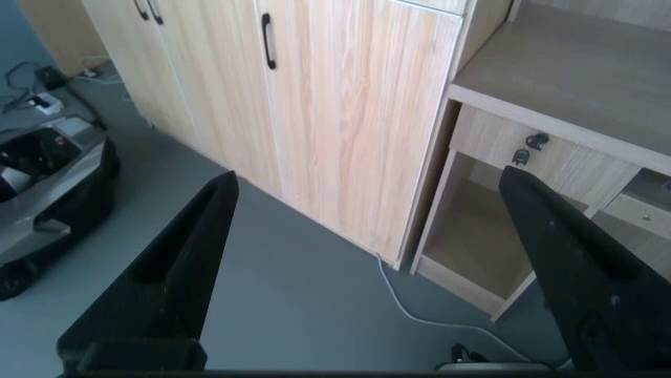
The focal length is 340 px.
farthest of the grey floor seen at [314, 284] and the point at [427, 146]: the grey floor seen at [314, 284]
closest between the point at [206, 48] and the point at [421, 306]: the point at [206, 48]
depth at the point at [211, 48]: 85 cm
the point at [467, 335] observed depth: 96 cm
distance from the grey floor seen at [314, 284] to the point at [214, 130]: 58 cm
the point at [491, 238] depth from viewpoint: 102 cm
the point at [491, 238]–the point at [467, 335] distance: 29 cm
